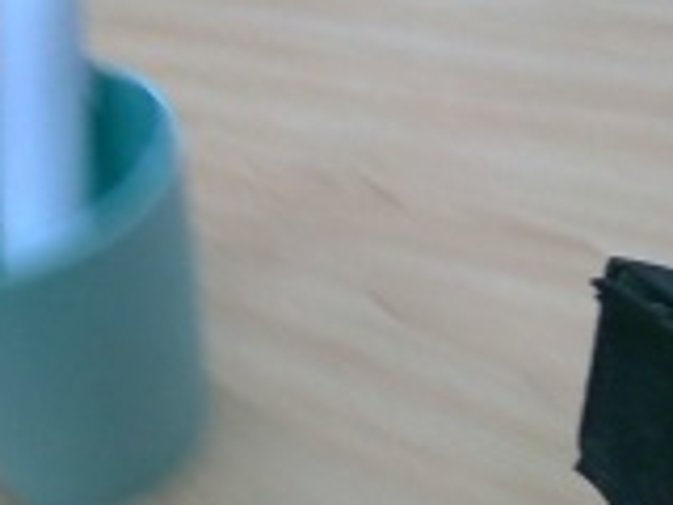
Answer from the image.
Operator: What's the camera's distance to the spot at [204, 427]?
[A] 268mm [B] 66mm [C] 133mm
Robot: [A] 268mm
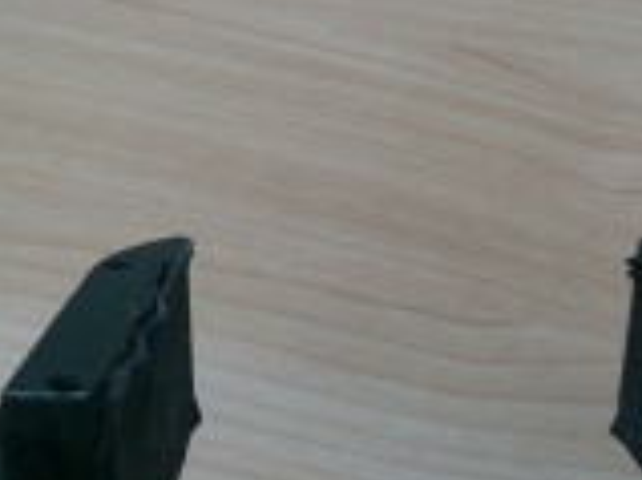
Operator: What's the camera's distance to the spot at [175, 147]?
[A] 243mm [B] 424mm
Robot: [A] 243mm
